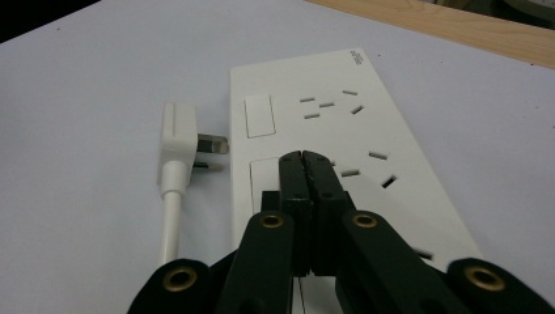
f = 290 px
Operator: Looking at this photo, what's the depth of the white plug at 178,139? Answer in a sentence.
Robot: The white plug at 178,139 has a depth from the camera of 131 mm.
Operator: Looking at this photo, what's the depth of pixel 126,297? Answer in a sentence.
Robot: Pixel 126,297 has a depth from the camera of 122 mm.
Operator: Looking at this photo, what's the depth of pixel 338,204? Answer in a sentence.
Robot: Pixel 338,204 has a depth from the camera of 74 mm.
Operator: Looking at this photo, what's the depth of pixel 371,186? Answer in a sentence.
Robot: Pixel 371,186 has a depth from the camera of 116 mm.
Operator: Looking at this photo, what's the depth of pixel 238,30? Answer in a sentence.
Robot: Pixel 238,30 has a depth from the camera of 255 mm.
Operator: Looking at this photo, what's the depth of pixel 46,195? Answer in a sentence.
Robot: Pixel 46,195 has a depth from the camera of 161 mm.
